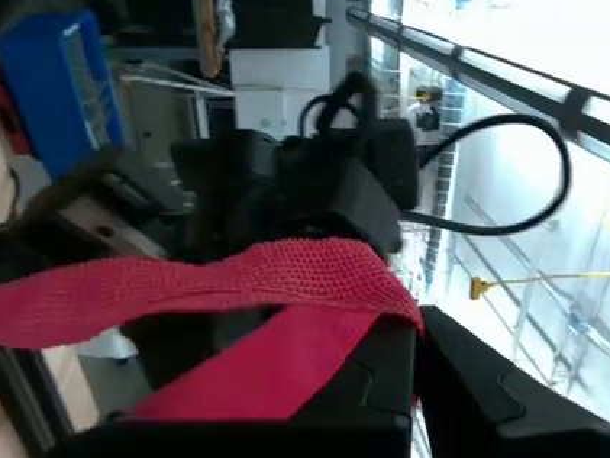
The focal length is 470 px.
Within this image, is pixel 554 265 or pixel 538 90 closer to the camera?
pixel 538 90

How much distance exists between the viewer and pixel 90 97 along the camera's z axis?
188.2 centimetres

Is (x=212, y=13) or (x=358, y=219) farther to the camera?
(x=212, y=13)

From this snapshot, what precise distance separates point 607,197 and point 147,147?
12.824ft

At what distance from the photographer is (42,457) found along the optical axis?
0.613 metres

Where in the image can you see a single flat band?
[122, 299]

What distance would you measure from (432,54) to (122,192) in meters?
3.240

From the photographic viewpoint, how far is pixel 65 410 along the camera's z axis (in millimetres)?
671

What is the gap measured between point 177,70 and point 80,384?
158.04 inches

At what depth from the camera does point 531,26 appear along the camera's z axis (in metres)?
3.022

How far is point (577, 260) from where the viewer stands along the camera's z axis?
9.383ft

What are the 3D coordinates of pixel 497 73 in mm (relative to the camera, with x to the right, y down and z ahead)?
(974, -789, 2262)

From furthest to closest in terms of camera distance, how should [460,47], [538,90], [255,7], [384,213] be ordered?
[255,7], [460,47], [538,90], [384,213]

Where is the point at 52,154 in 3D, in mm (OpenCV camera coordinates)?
(-893, -266, 1815)

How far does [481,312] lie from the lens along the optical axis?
415.8cm

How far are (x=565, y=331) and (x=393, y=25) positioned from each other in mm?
2851

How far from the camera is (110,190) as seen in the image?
182 mm

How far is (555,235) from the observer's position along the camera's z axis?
3.068 m
